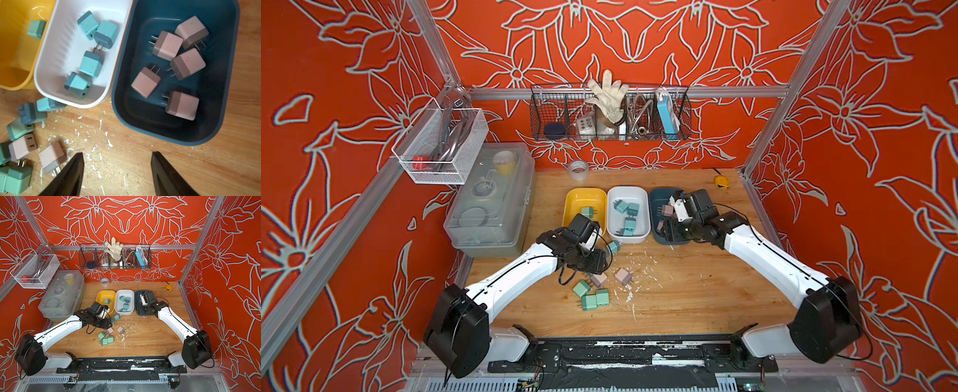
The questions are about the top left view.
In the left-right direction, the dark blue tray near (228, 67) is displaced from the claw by 0.159 m right.
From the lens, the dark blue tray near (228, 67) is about 0.158 m away.
